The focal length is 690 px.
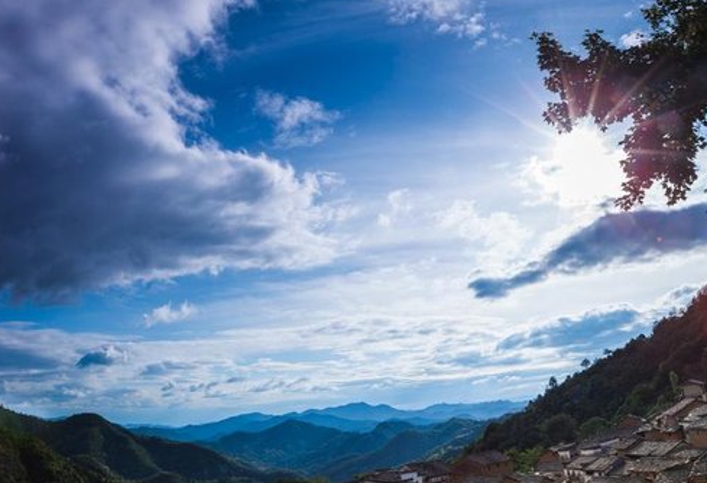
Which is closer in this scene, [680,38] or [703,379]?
[680,38]

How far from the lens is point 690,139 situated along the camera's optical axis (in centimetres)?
985

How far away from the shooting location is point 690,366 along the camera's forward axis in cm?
6912

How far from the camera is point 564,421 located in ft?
237

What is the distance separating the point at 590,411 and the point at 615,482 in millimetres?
44477

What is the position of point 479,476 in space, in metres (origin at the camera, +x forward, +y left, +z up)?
(44.00, -8.08, -15.03)

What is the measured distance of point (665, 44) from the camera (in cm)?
977

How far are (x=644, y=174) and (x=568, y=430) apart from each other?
6656cm

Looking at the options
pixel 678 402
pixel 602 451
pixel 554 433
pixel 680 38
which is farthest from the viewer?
pixel 554 433

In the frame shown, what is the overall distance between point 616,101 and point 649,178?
1231 millimetres

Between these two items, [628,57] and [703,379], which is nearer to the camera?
[628,57]

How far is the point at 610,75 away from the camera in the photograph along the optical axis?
10095 mm

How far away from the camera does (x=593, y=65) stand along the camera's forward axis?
10259 mm

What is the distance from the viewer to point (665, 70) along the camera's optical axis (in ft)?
32.0

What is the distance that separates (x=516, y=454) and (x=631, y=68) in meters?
62.0

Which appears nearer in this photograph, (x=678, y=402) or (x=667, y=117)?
(x=667, y=117)

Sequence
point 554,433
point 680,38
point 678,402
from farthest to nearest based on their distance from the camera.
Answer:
point 554,433, point 678,402, point 680,38

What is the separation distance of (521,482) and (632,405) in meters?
32.0

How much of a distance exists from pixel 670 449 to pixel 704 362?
102 feet

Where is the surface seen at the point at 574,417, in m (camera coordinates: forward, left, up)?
(76.86, -24.88, -19.71)

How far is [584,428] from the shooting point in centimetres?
6872

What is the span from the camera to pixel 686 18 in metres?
9.46

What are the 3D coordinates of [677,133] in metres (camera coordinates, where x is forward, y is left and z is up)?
(9.81, -4.66, 1.55)
